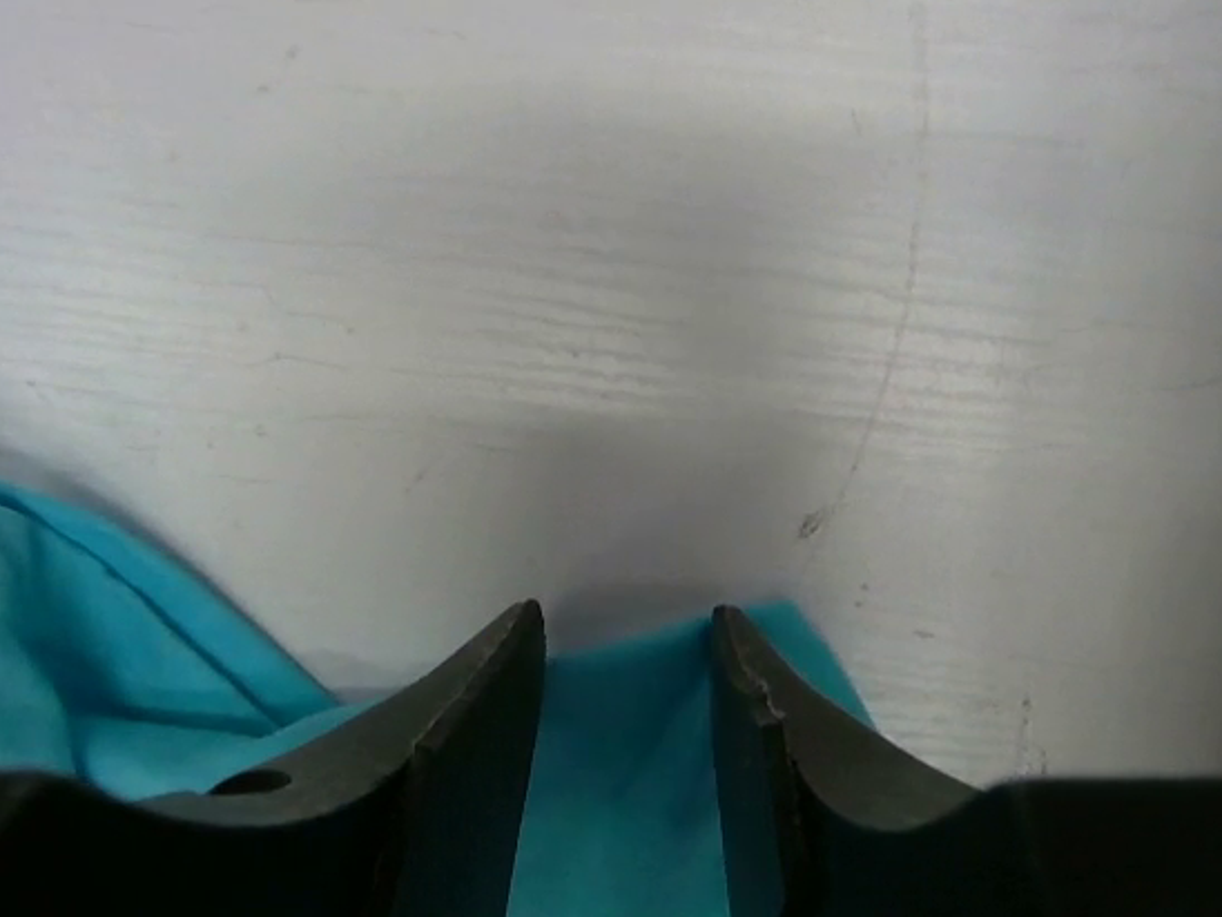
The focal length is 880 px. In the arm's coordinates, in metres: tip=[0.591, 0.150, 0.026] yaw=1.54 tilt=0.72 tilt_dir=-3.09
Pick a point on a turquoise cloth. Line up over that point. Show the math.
Turquoise cloth: at (103, 670)
Spot straight below the gripper: (625, 621)
Gap right in the image ~ -0.091 m
Gap up in the image ~ -0.010 m
Image right, in the arm's axes = (cos(yaw), sin(yaw)) = (cos(1.54), sin(1.54)) = (0.031, 1.000)
Image up, in the arm's axes = (-sin(yaw), cos(yaw)) = (-1.000, 0.031)
Move = gap right * image right + gap up * image up = -0.091 * (0.031, 1.000) + (-0.010) * (-1.000, 0.031) = (0.007, -0.091) m
New position = tip + move = (0.591, 0.150) + (0.007, -0.091) = (0.598, 0.059) m
Distance to move = sqrt(0.007**2 + (-0.091)**2) = 0.091 m
Lined up to begin with (within 0.02 m)? 0.091 >= 0.02, so no
